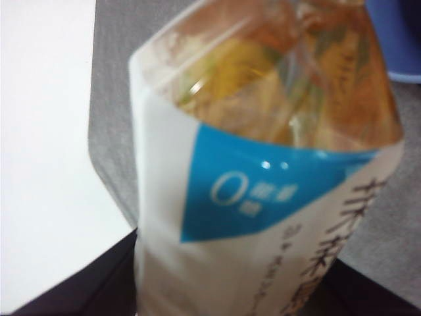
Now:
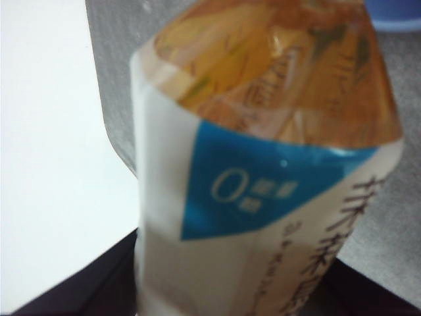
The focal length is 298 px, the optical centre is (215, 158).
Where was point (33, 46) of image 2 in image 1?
[35, 52]
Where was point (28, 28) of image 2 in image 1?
[34, 35]
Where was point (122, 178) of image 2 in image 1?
[96, 195]
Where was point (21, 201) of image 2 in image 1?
out of view
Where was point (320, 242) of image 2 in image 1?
on the gripper
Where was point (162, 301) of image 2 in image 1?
moved
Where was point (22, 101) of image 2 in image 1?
[11, 103]
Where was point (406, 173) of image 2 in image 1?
[385, 212]
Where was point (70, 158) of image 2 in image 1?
[45, 169]
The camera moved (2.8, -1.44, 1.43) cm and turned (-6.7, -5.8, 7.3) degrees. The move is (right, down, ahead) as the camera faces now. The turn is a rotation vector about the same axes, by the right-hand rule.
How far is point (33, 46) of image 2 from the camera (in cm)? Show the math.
Match in image 1: (35, 52)
Lens distortion: small
Corrected for the turn = (35, 52) rotated by (6.7, 5.8, -7.3) degrees = (53, 40)
Shift in x = 53 - 33 = 20 px
Pixels from centre = 53 - 215 = -162 px
Depth = (focal length * move right - pixels from centre * move ahead) / shift = (298 * 2.8 - (-162) * 1.43) / 20 = (834.4 - (-231.66)) / 20 = 1066.06 / 20 = 53.3 cm
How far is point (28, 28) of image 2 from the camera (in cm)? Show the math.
Match in image 1: (34, 35)
Lens distortion: small
Corrected for the turn = (34, 35) rotated by (6.7, 5.8, -7.3) degrees = (49, 23)
Shift in x = 49 - 28 = 21 px
Pixels from centre = 49 - 215 = -166 px
Depth = (focal length * move right - pixels from centre * move ahead) / shift = (298 * 2.8 - (-166) * 1.43) / 21 = (834.4 - (-237.38)) / 21 = 1071.78 / 21 = 51.0 cm
